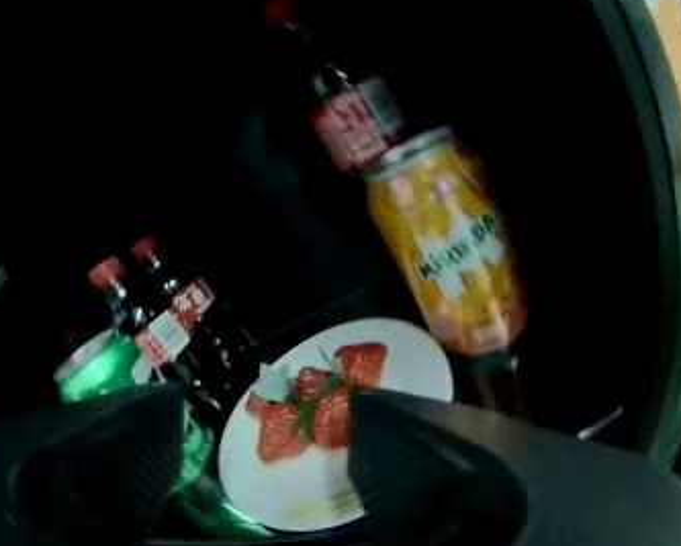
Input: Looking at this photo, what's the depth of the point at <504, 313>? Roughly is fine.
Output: Estimated at 0.16 metres.
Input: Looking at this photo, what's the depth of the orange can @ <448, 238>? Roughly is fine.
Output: Estimated at 0.14 metres.
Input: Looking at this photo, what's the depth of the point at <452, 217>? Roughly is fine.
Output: Estimated at 0.14 metres.
